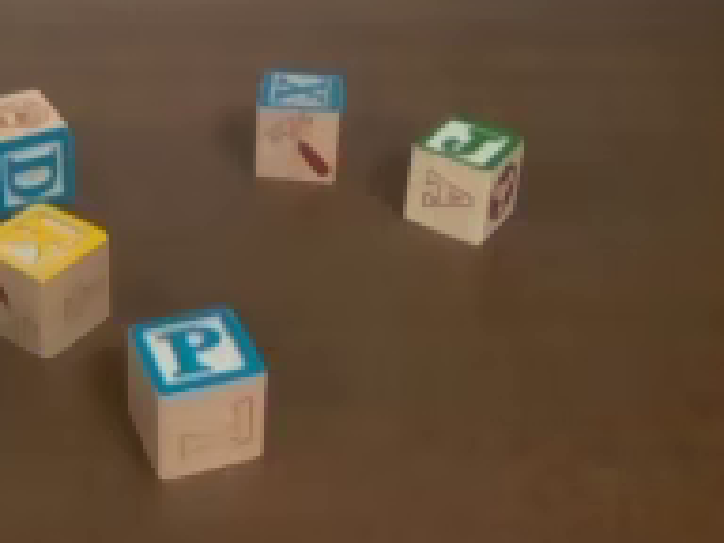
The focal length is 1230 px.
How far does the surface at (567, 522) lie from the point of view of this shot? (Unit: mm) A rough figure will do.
339 mm.
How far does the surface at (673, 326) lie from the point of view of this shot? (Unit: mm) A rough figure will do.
411 mm.
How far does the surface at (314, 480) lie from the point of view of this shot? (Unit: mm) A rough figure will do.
341 mm.
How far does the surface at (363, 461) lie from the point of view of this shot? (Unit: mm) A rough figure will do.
350 mm.
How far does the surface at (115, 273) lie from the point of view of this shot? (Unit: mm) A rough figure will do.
407 mm.
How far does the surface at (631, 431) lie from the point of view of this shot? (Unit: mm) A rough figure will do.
370 mm.
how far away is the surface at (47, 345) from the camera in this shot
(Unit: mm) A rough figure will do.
368 mm.
